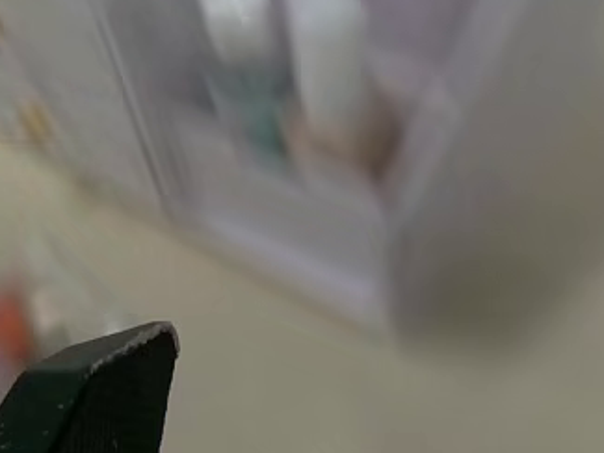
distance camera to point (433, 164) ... 9.4 in
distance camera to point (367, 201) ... 10.0 in
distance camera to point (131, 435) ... 3.3 in
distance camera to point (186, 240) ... 13.6 in
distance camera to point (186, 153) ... 12.0 in
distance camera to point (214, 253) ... 13.3 in
